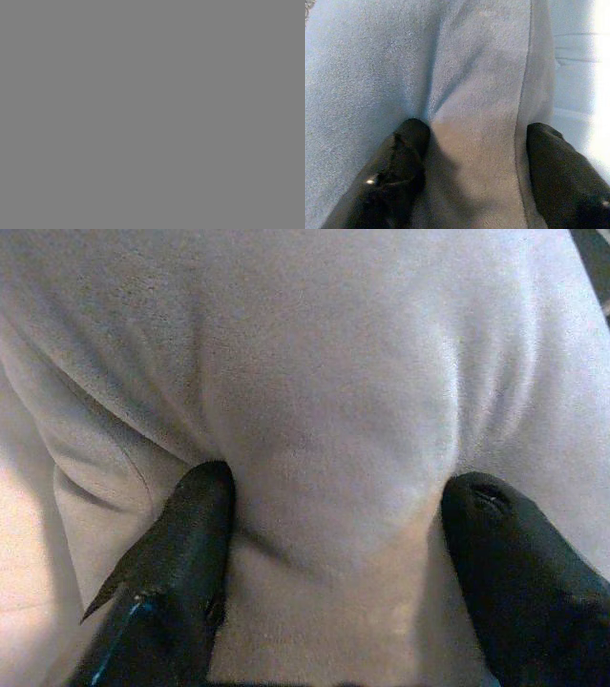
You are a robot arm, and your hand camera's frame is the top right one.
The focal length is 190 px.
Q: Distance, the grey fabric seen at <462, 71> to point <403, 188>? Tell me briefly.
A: About 54 millimeters apart.
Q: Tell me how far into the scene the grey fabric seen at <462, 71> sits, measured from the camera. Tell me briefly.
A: About 88 millimeters.
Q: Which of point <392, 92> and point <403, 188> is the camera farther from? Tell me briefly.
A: Point <392, 92> is the more distant one.
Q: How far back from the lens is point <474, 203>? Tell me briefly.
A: Point <474, 203> sits about 81 millimeters away.
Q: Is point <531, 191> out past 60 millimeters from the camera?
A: yes
